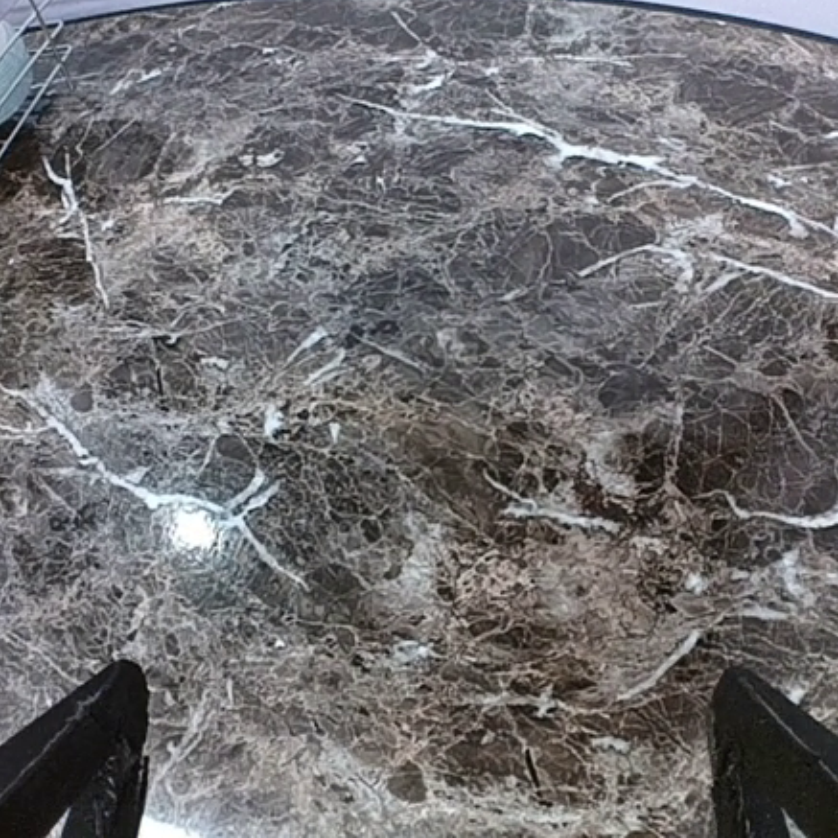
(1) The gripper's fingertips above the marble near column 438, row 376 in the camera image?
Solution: no
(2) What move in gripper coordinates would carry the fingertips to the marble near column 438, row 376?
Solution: 4 mm to the right, 38 mm down and 203 mm forward
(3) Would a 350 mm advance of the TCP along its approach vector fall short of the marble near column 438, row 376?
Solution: no
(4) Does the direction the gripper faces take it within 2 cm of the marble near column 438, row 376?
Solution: no
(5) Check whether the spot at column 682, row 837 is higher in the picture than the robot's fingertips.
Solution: no
